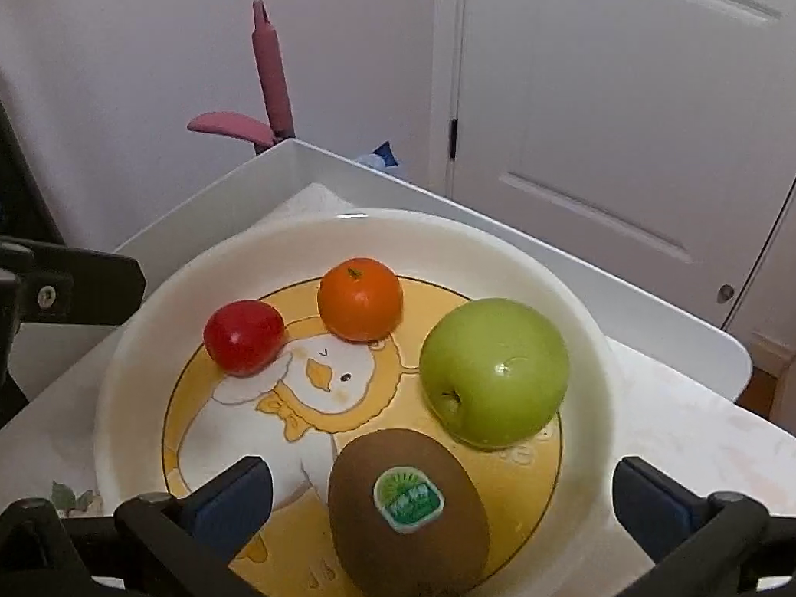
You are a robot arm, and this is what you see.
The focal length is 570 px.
The estimated width of the green apple at [492, 364] is 5.3 cm.
The breadth of the orange at [360, 302] is about 3.6 cm.
From the camera's viewpoint, the farther of the green apple at [492, 364] and the brown kiwi at [407, 516] is the green apple.
Looking through the camera, the plate at [172, 423] is about 21.5 cm away.
